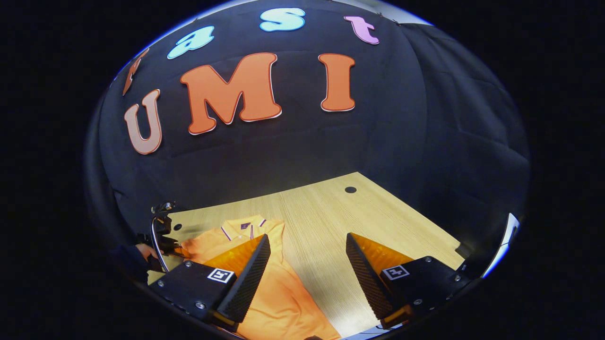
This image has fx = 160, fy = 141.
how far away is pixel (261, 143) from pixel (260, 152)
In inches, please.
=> 1.7 in
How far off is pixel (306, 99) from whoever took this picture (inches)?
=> 20.4 in
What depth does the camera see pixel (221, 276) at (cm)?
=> 6.0 cm
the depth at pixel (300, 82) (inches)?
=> 18.5 in
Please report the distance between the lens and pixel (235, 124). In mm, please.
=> 489 mm
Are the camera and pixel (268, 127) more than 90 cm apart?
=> nope
